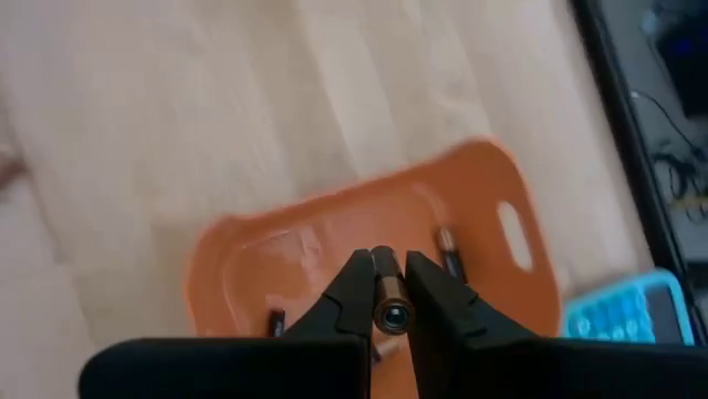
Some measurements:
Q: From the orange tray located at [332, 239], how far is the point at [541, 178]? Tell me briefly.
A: approx 0.213 m
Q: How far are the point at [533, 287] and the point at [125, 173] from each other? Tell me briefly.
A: Around 0.268 m, point to point.
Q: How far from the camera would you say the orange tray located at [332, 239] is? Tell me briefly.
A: Its depth is about 0.255 m.
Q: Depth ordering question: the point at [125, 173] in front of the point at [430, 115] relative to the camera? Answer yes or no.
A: yes
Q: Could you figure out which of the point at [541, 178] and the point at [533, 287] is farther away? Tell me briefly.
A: The point at [541, 178] is more distant.
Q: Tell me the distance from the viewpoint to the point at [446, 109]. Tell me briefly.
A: Close to 0.305 m.
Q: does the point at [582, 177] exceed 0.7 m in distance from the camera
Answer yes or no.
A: no
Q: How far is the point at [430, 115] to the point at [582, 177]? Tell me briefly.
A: About 0.181 m apart.
